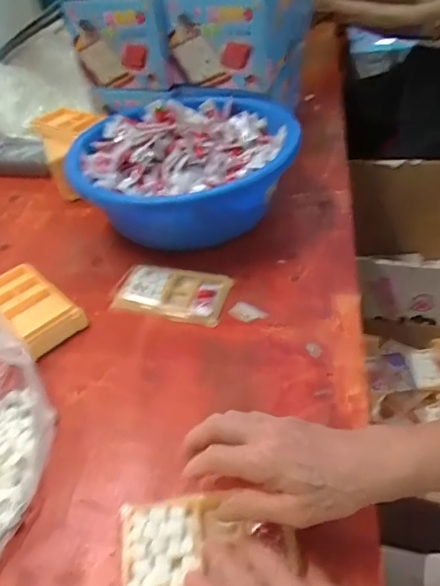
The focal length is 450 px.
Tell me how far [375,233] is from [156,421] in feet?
2.68

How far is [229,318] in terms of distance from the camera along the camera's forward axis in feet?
1.77

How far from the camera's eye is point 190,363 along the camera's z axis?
488mm

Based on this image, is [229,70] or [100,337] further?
[229,70]

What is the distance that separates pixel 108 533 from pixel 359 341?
12.21 inches

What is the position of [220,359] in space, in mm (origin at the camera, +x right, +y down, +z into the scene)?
(1, 72, 485)

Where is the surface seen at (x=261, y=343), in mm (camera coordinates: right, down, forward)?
(46, 55, 493)

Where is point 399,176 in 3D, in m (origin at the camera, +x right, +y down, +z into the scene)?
(0.388, -0.252, 0.986)

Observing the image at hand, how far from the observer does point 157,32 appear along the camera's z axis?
69.2cm

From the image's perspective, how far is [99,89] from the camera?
0.79 meters

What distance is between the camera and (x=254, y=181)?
0.53 metres

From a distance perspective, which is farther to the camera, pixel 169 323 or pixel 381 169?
pixel 381 169

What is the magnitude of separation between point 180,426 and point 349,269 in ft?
0.99

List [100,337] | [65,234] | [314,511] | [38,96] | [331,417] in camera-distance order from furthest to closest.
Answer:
[38,96] → [65,234] → [100,337] → [331,417] → [314,511]

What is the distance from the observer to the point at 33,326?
0.52m

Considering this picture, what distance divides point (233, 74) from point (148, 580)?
2.201 ft

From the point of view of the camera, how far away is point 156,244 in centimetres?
60.4

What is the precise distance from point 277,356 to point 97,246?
1.044 ft

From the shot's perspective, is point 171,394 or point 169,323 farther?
point 169,323

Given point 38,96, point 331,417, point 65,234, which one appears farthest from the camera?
point 38,96

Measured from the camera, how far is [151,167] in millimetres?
679

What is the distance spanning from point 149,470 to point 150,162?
45.5cm

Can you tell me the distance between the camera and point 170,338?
51.4cm
